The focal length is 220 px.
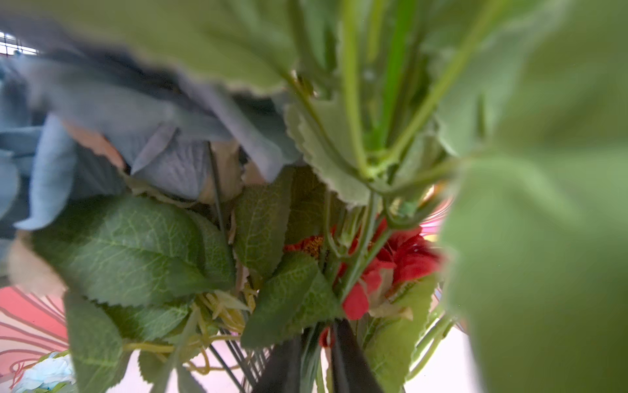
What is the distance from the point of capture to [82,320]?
0.09 metres

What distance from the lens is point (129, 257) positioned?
0.09 m

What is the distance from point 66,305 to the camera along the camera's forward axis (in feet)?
0.29

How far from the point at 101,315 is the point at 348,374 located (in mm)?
103

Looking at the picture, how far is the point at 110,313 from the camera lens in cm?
9.3

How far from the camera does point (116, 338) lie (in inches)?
3.63

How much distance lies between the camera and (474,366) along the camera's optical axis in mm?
60

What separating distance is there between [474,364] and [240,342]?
0.249ft

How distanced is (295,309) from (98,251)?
0.08m

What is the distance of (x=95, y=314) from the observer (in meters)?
0.09

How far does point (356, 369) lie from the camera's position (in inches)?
2.41

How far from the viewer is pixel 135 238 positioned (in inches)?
3.39

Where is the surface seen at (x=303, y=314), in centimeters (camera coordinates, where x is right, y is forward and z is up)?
(-0.4, 7.6, -3.9)

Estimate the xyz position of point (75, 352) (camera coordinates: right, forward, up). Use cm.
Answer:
(-9.9, 9.0, -6.1)

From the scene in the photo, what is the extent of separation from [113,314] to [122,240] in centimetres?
3.4

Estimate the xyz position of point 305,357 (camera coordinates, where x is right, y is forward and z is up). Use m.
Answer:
(-0.004, 0.081, -0.057)
